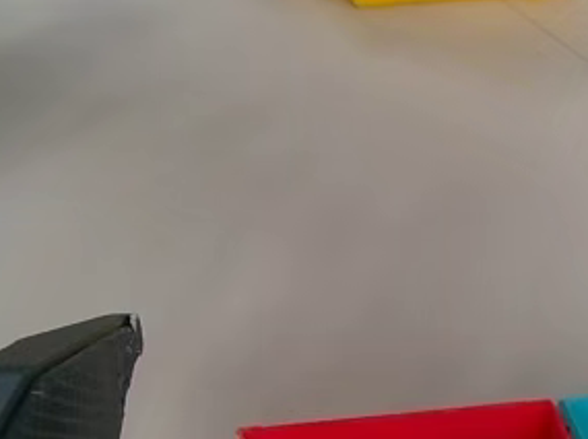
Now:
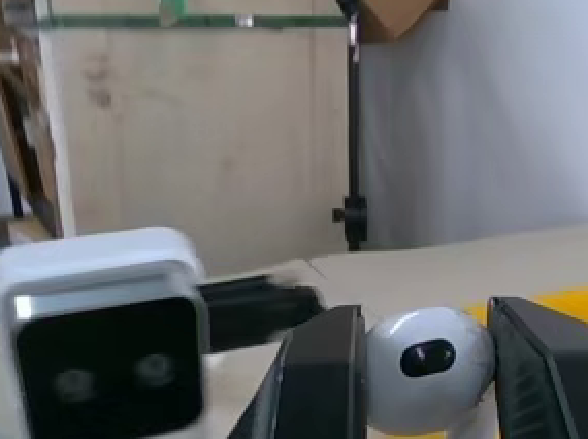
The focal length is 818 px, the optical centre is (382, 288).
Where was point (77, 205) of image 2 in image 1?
out of view
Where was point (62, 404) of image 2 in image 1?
moved
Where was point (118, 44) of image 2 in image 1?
out of view
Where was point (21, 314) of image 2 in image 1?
out of view
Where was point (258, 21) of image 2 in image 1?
out of view
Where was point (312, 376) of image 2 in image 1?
on the gripper
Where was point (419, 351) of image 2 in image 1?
moved
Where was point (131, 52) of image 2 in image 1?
out of view
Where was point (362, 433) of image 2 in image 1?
on the gripper
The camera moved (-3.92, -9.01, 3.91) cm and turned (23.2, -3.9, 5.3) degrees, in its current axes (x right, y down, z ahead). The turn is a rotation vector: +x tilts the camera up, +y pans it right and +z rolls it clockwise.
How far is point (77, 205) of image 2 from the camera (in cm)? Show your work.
Match in image 1: out of view, so can't triangulate
Depth by eye: about 109.4 cm
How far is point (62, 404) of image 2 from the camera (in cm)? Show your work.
Match in image 1: it moved, so can't triangulate
Depth by eye: about 18.4 cm
